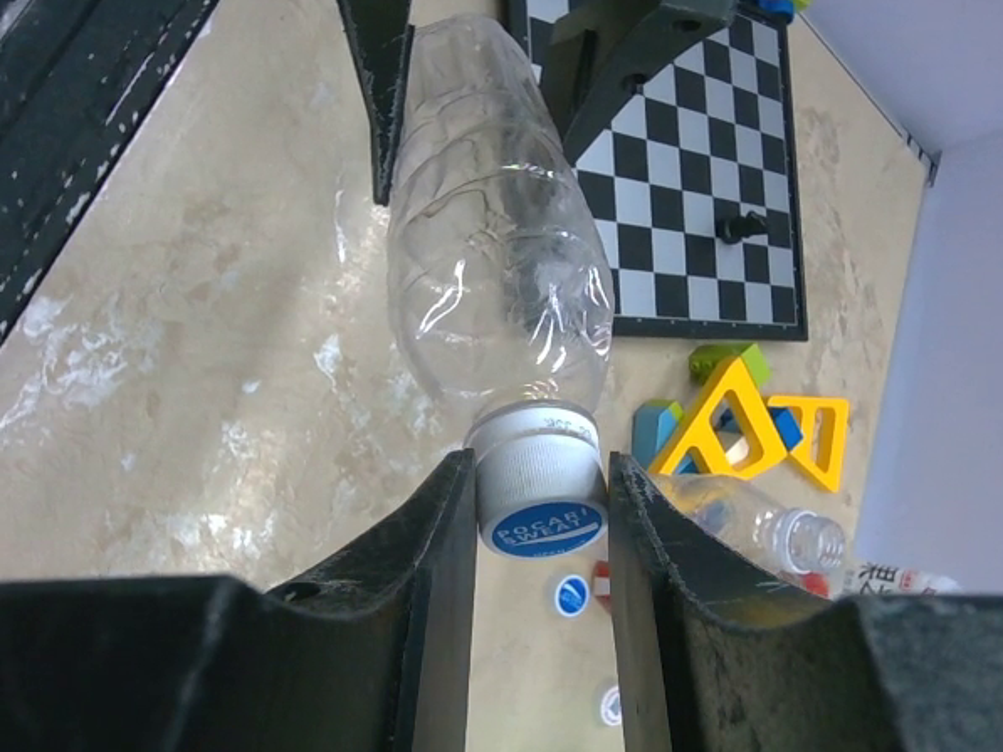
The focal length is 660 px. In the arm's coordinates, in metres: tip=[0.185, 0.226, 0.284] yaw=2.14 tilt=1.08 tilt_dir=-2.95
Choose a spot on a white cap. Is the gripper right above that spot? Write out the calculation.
White cap: pixel (543, 492)
Going straight down, the gripper lands at: (544, 468)
Offset right in the image: about -0.018 m
Offset up in the image: about -0.003 m
Image right, in the arm's axes = (cos(yaw), sin(yaw)) = (cos(2.14), sin(2.14)) = (-0.539, 0.842)
Image up, in the arm's axes = (-sin(yaw), cos(yaw)) = (-0.842, -0.539)
Move = offset right * image right + offset up * image up = -0.018 * (-0.539, 0.842) + (-0.003) * (-0.842, -0.539) = (0.012, -0.014) m
New position = tip + move = (0.185, 0.226) + (0.012, -0.014) = (0.197, 0.212) m
Distance to move = sqrt(0.012^2 + (-0.014)^2) = 0.018 m
Lined up (within 0.02 m)? 0.018 < 0.02, so yes
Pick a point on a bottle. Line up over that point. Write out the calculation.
Bottle: pixel (498, 266)
Going straight down, the gripper lands at: (544, 468)
Offset right in the image: about -0.004 m
Offset up in the image: about 0.050 m
Image right, in the arm's axes = (cos(yaw), sin(yaw)) = (cos(2.14), sin(2.14)) = (-0.539, 0.842)
Image up, in the arm's axes = (-sin(yaw), cos(yaw)) = (-0.842, -0.539)
Move = offset right * image right + offset up * image up = -0.004 * (-0.539, 0.842) + 0.050 * (-0.842, -0.539) = (-0.040, -0.030) m
New position = tip + move = (0.185, 0.226) + (-0.040, -0.030) = (0.145, 0.196) m
Distance to move = sqrt((-0.040)^2 + (-0.030)^2) = 0.050 m
Lined up before the move (within 0.02 m)? 0.050 >= 0.02, so no
